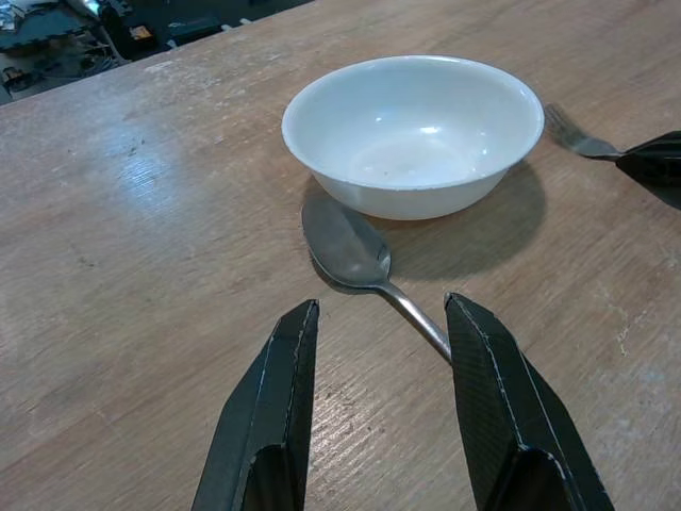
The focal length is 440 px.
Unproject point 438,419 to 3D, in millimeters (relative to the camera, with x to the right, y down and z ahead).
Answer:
(38, 67, 174)

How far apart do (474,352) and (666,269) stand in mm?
187

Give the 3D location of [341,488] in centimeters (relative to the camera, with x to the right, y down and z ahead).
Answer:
(-0.1, 8.7, 16.1)

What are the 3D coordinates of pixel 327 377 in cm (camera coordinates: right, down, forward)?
(-0.8, 5.5, 19.2)

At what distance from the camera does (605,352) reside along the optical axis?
0.186m

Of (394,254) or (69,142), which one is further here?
(69,142)

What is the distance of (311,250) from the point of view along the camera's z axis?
23.6 cm

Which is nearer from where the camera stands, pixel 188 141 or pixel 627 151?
pixel 627 151

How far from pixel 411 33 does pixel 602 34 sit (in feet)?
0.599

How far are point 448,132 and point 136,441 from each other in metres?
0.254

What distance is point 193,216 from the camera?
28.1 cm

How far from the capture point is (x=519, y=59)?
391 mm

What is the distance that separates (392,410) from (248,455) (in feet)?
0.404

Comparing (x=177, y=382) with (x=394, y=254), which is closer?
(x=177, y=382)

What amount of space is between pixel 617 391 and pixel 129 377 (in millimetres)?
214

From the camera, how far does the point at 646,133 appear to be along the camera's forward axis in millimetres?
290

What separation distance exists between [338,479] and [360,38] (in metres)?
0.435

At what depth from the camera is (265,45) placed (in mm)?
477

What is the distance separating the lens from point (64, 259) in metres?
0.266

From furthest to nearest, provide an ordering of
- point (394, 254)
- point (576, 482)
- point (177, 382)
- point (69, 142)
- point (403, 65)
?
point (69, 142)
point (403, 65)
point (394, 254)
point (177, 382)
point (576, 482)

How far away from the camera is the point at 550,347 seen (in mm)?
191

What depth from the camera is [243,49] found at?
47.6 centimetres

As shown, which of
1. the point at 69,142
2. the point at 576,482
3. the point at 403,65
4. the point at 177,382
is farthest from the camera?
the point at 69,142
